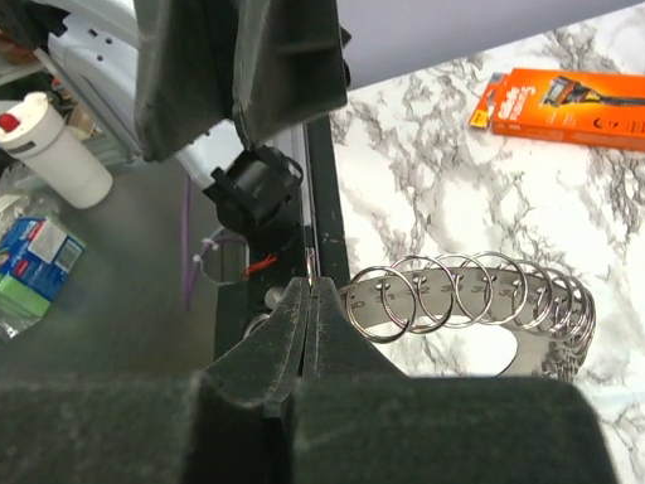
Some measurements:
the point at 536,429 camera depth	3.2 centimeters
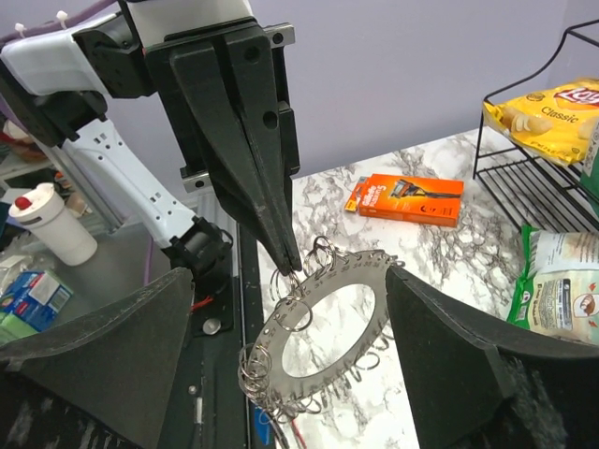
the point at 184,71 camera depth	17.2 centimeters
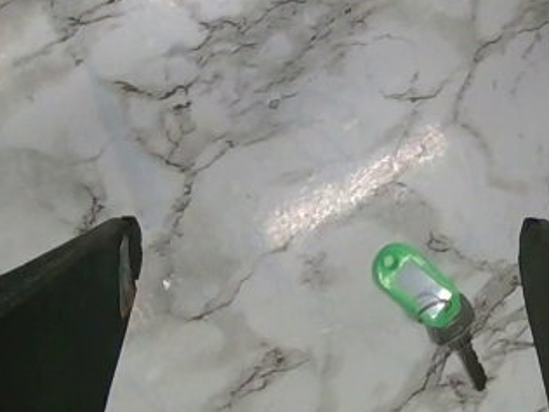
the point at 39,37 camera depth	25.3 centimeters
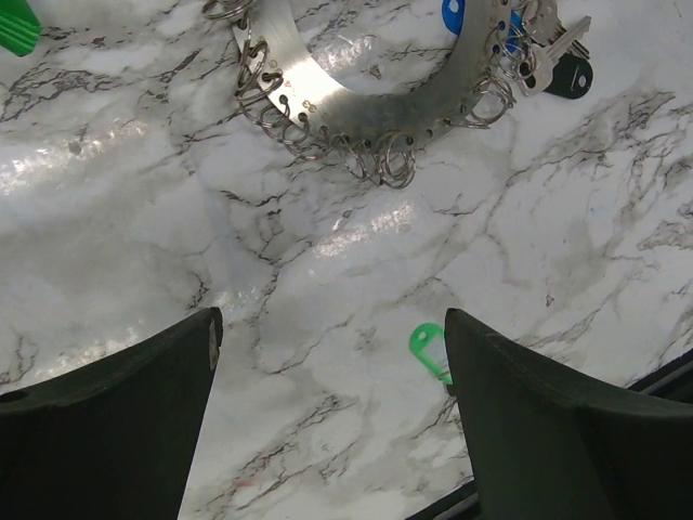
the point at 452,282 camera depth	25.0 centimeters
